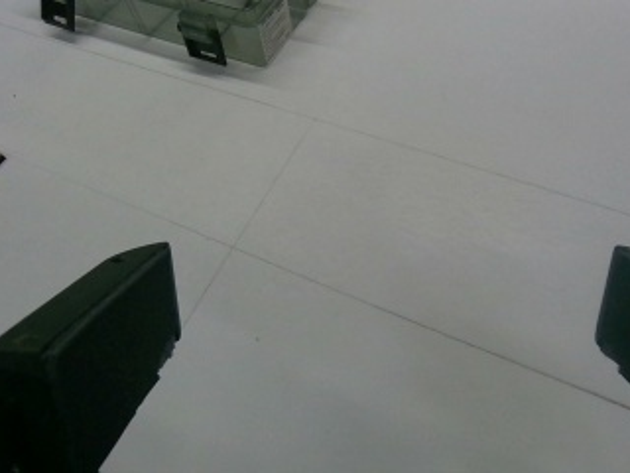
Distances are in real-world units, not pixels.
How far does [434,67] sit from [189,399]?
231 mm

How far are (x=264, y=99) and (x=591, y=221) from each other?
0.20 m

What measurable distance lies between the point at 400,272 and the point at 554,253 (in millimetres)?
75

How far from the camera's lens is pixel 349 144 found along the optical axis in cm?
24.3

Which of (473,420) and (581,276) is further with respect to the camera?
(581,276)

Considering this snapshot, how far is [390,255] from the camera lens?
0.21 m

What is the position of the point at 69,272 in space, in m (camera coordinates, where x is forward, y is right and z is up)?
(0.224, -0.123, -0.018)

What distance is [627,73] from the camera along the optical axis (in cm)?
24.6

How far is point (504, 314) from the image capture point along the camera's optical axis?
0.616 feet

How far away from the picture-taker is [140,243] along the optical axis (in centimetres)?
22.7

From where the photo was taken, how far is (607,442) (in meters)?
0.16

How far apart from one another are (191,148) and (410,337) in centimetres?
16.3

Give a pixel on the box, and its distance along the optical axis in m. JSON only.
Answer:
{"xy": [174, 20], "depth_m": 0.275}

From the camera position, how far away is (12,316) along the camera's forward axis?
0.709 ft

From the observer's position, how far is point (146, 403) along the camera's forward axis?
0.19m

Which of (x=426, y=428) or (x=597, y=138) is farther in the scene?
(x=597, y=138)

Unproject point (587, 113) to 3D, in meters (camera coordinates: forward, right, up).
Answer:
(0.236, 0.158, 0.071)
